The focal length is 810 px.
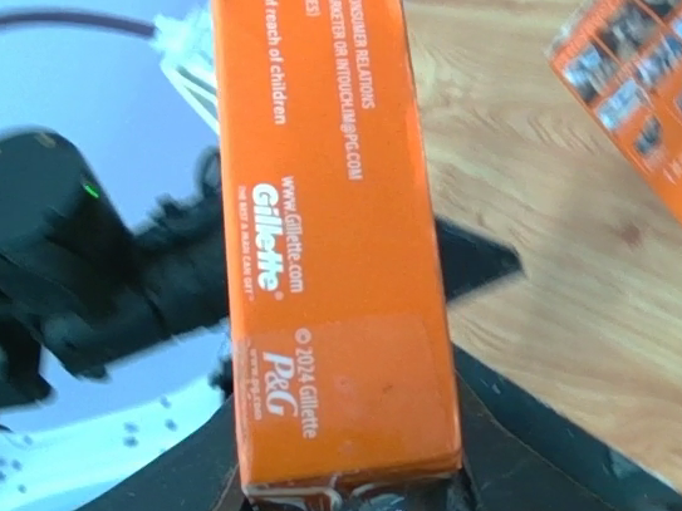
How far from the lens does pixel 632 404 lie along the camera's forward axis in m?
0.448

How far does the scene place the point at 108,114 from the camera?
2.363 ft

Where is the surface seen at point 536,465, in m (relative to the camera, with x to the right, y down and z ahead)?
(0.023, 0.025, 0.094)

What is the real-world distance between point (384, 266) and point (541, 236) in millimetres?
460

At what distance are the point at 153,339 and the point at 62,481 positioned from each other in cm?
20.0

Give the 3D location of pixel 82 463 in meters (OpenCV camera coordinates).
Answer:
(-0.164, 0.133, 0.510)

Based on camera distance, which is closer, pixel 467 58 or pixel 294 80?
pixel 294 80

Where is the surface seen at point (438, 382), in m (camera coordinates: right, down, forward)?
(0.011, 0.015, 0.092)

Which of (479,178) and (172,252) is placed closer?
(172,252)

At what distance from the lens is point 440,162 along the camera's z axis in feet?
2.115

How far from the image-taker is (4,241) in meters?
0.287

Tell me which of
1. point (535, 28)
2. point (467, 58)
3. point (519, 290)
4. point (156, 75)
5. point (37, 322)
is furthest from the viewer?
point (156, 75)

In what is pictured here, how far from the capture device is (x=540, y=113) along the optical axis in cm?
57.0

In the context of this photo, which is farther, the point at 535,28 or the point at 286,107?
the point at 535,28

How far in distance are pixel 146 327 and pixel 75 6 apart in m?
0.428

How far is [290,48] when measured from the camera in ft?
0.344

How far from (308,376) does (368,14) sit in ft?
0.157

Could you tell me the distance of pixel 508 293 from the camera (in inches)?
21.56

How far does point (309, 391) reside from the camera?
9.1cm

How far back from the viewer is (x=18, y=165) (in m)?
0.306

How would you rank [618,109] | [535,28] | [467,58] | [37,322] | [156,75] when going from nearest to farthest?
[37,322] → [618,109] → [535,28] → [467,58] → [156,75]

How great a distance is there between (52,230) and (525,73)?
405 mm

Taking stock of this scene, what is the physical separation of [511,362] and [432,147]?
8.21 inches
